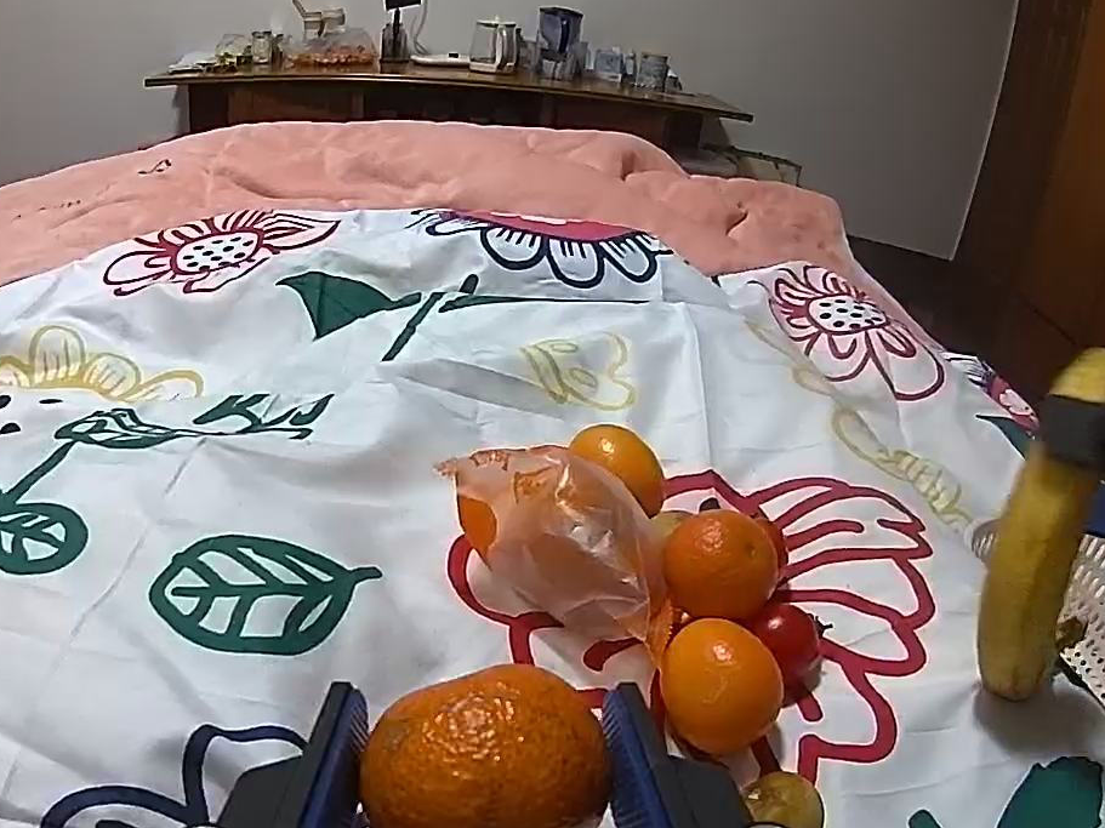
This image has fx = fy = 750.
the plastic bag seen at [550, 519] estimated length (centimetres) = 8.2
distance camera to the red tomato seen at [792, 634] (centimetres) = 22.9
the red tomato seen at [792, 634]–the plastic bag seen at [550, 519] distance (centimetres) = 9.1
object width the plastic bag seen at [550, 519] (centimetres) = 4.8
